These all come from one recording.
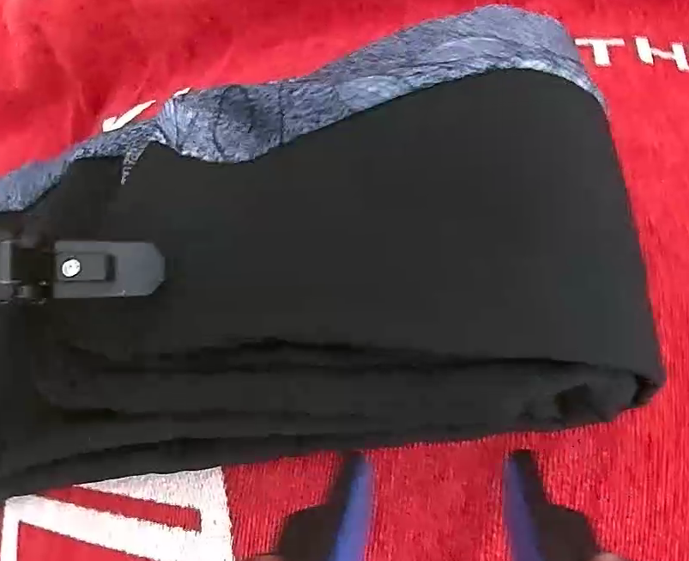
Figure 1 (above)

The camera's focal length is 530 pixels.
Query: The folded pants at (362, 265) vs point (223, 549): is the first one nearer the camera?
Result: yes
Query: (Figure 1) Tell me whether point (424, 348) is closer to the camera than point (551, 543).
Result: no
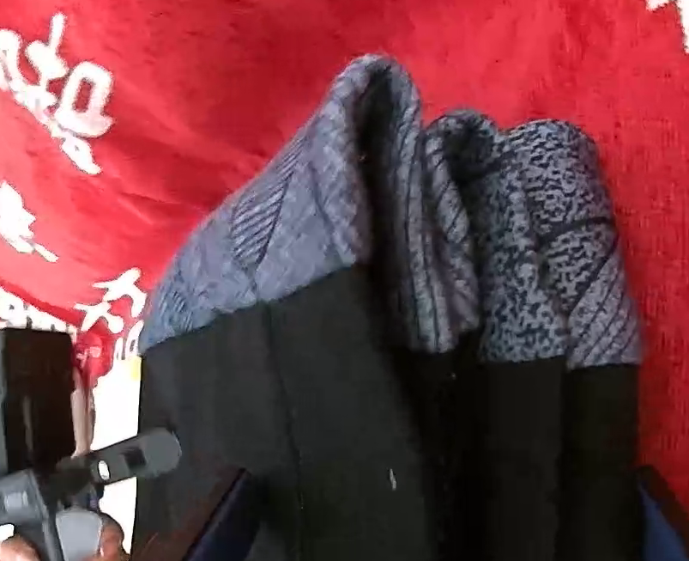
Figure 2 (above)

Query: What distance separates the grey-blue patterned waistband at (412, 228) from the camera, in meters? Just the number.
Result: 0.085
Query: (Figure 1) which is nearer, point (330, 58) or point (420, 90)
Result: point (420, 90)
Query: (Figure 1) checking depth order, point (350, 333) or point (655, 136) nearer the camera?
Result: point (350, 333)
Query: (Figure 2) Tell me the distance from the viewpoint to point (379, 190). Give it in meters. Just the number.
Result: 0.087
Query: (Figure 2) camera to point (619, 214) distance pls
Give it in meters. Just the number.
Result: 0.117
